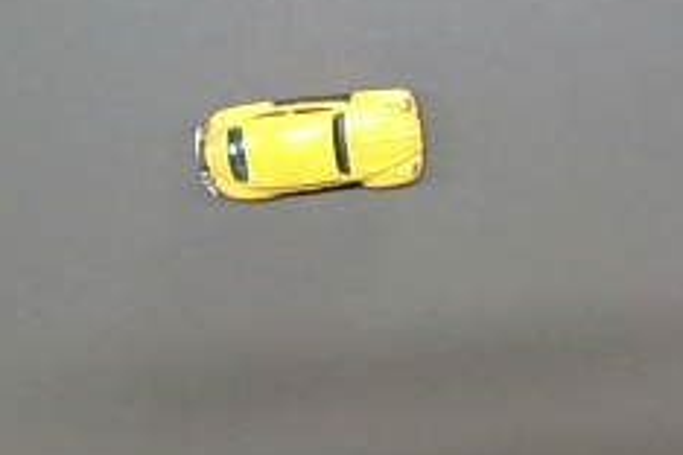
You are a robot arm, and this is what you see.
The car: how long? Answer: ~10.9 centimeters
Not the length, the width: how wide is the car? Answer: ~4.5 centimeters
How far off is the car from whoever took this picture? Answer: ~53.4 centimeters
